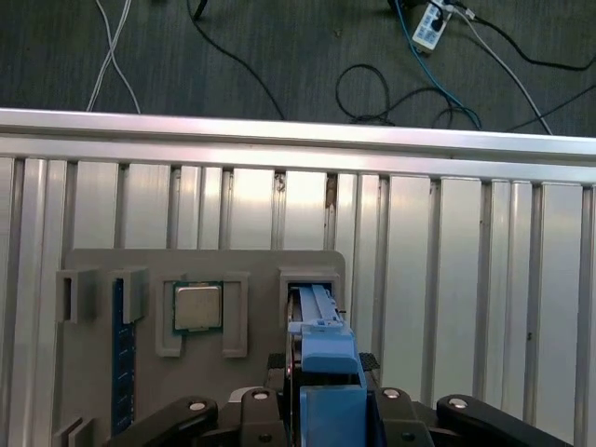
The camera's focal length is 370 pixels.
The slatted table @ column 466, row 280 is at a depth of 28.4cm.
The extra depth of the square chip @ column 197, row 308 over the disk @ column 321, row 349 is 13.5cm.
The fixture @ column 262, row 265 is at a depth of 27.2cm.
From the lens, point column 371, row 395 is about 12.0cm away.
